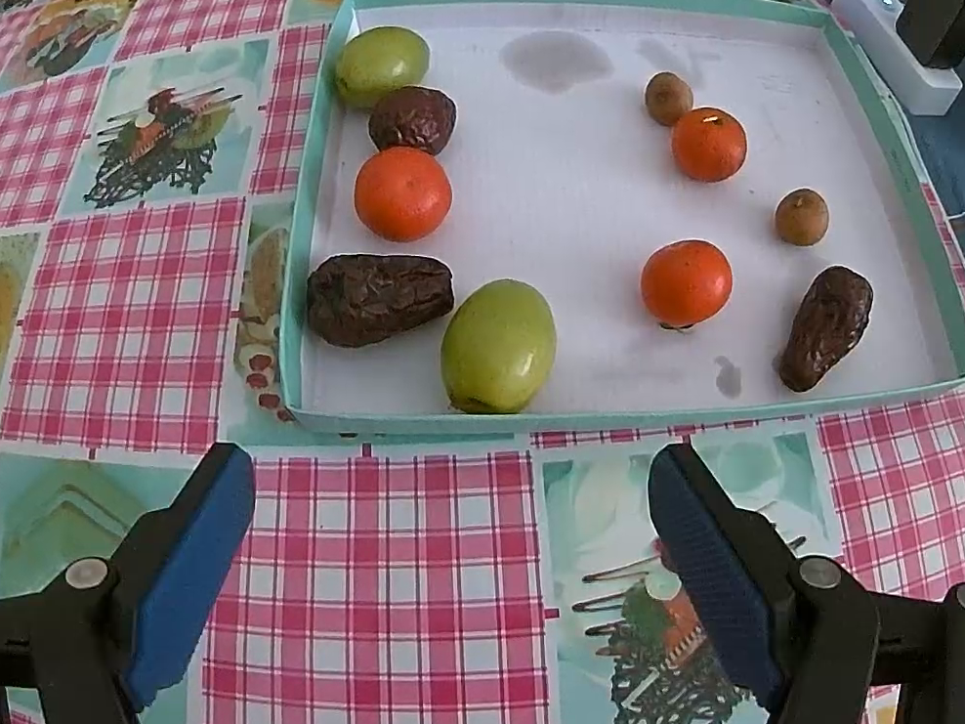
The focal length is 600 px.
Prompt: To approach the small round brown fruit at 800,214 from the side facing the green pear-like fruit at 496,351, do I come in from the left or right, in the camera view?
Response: Left.

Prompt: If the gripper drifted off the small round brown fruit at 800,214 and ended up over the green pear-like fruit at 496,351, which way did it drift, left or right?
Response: Left.

